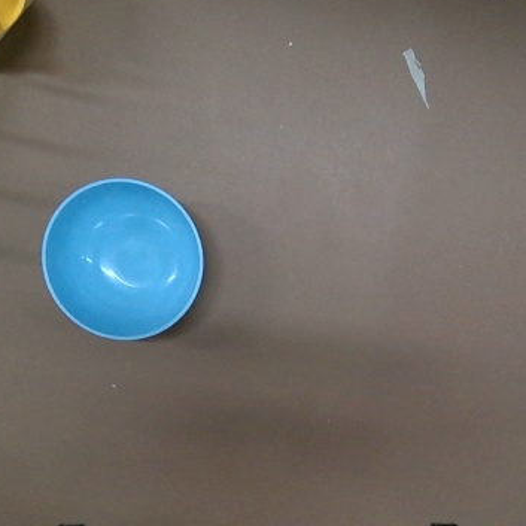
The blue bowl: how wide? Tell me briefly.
13.5 centimetres
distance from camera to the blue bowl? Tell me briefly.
Estimated at 52.3 centimetres.
